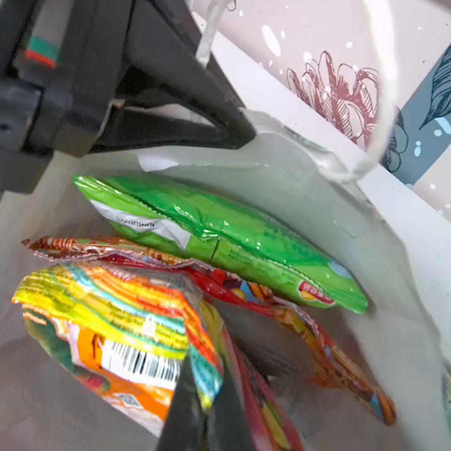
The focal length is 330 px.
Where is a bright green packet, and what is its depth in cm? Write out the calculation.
Position in the image: (178, 219)
Opposite edges: (211, 264), (235, 202)
Apparent span = sqrt((235 - 211)^2 + (264 - 202)^2) = 66 px
Actual span: about 3.6 cm
Distance = focal length * actual span / apparent span = 330 * 3.6 / 66 = 18.0 cm
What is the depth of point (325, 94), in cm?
63.3
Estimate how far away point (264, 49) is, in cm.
70.2
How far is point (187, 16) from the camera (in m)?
0.12
